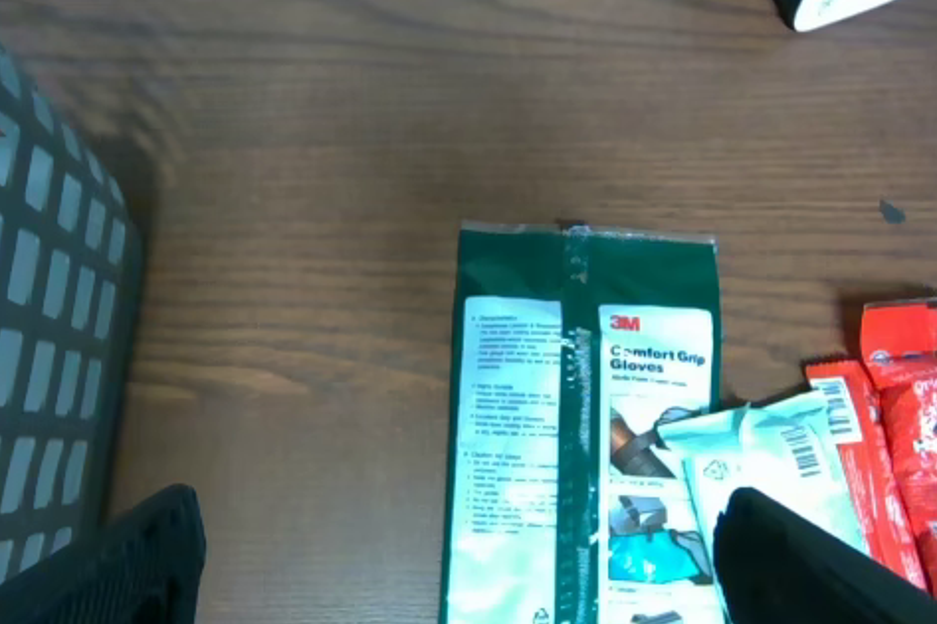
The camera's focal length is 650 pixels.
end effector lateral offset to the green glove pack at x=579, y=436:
right: 0.062 metres
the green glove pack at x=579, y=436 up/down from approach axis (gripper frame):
down: 0.129 metres
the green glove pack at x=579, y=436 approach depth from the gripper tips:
0.183 metres
